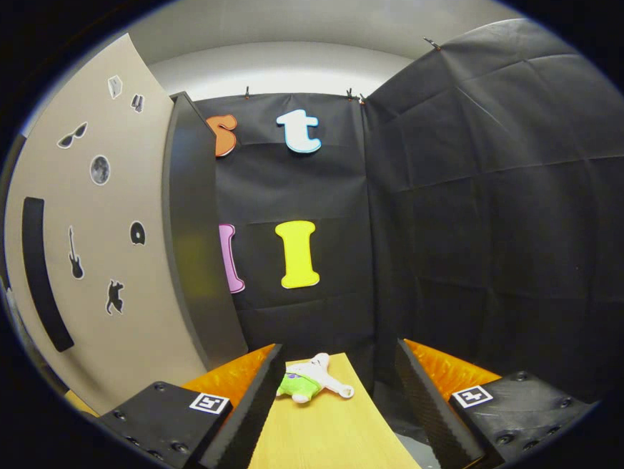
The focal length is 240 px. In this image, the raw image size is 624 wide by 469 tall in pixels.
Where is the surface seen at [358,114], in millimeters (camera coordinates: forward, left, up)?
(932, -205, 645)

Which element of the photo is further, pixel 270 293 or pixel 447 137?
pixel 270 293

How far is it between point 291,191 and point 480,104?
726 millimetres

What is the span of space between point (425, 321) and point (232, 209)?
819 mm

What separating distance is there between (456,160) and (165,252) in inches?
28.68

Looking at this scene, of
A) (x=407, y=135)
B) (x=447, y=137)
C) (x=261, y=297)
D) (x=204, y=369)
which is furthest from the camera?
(x=261, y=297)

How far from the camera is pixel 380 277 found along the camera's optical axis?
883 millimetres

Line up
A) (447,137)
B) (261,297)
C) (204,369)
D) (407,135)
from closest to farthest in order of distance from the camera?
(204,369) → (447,137) → (407,135) → (261,297)

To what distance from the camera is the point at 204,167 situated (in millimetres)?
546

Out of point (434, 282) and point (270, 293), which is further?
point (270, 293)

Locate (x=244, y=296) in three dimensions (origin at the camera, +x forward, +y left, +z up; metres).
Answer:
(0.814, 0.260, -0.265)

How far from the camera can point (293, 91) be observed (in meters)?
0.90

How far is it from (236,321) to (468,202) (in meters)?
0.77

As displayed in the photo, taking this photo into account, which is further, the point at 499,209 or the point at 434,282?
the point at 434,282

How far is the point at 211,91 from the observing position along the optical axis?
826mm

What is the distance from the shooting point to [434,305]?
0.62 metres

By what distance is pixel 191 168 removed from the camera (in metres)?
0.45

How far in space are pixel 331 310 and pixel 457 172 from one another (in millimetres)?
735

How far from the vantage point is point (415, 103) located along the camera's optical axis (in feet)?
2.01

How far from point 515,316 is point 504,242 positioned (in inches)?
8.42

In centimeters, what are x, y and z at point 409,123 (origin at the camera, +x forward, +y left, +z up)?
(66.1, -32.8, 44.6)

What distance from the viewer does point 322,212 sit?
88.2cm

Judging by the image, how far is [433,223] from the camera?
61.7cm
